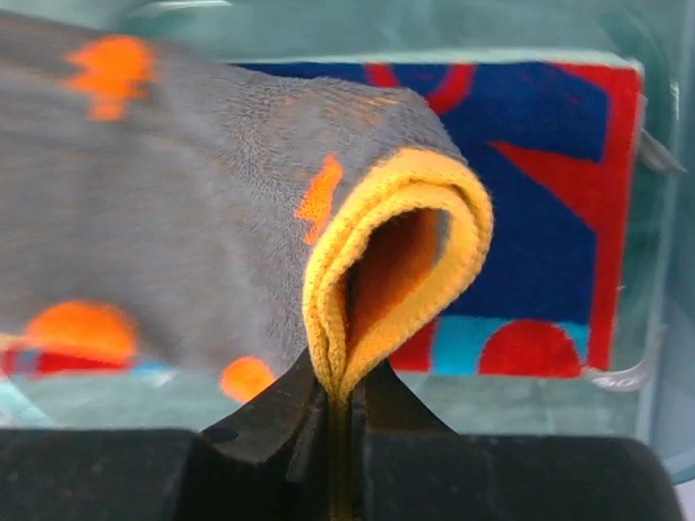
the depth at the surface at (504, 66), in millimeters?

Around 191 mm

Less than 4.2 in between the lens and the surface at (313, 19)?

No

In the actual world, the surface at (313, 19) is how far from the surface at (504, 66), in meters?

Around 0.116 m

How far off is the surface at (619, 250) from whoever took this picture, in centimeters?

Around 19.5 cm

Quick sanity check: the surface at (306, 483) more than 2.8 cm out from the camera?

Yes

